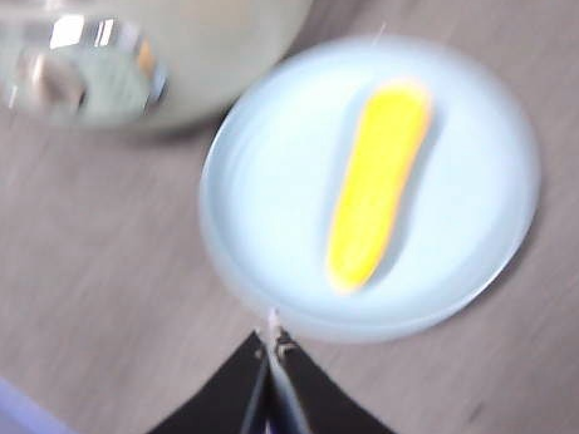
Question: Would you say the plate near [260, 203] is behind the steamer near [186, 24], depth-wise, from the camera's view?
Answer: yes

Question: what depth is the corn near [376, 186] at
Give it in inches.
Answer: About 13.0 in.

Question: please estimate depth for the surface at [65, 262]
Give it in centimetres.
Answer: The surface at [65, 262] sits about 37.8 cm away.

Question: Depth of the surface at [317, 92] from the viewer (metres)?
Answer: The camera is 0.404 m from the surface at [317, 92].

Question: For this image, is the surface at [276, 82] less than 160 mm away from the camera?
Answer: no

